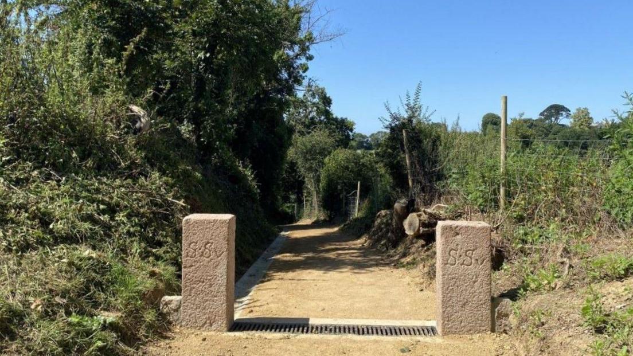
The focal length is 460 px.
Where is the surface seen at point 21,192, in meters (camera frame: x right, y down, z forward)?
(-3.41, 0.17, 5.27)

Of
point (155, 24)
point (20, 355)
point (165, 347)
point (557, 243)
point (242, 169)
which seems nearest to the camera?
point (20, 355)

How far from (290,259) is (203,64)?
187 inches

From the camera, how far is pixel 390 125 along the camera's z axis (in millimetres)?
11859

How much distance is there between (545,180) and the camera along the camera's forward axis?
634cm

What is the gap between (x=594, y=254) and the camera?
4.84 m

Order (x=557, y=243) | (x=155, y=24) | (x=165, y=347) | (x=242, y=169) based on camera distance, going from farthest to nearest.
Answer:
(x=242, y=169) > (x=155, y=24) > (x=557, y=243) > (x=165, y=347)

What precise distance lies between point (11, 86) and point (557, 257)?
23.5ft

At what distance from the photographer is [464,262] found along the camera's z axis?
4.43 meters

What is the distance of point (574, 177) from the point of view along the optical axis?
20.0 feet

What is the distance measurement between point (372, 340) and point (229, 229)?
1.77 metres

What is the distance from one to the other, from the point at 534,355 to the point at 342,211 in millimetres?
19388

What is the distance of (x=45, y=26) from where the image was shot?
8.70 m

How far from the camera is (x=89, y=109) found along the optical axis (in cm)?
674

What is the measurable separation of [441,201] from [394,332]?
498 centimetres

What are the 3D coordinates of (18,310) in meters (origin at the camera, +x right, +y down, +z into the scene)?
(-2.43, 1.08, 3.72)

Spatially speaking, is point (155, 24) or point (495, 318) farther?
point (155, 24)

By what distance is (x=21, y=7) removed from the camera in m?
7.42

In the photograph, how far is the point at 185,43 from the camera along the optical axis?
386 inches

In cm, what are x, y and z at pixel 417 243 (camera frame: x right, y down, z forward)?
(196, 128, 885)

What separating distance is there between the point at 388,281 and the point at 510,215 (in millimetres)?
2105

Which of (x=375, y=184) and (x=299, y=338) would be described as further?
(x=375, y=184)

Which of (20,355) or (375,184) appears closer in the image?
(20,355)
